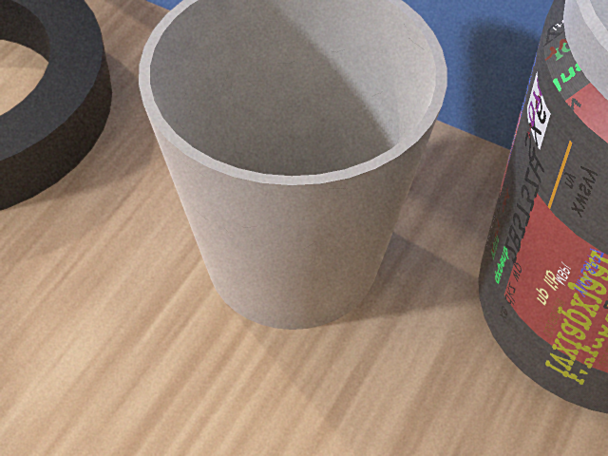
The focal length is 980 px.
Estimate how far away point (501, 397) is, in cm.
30.8
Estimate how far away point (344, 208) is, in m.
0.26
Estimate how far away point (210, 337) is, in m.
0.32
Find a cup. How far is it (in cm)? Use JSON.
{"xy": [293, 122], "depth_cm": 33.1}
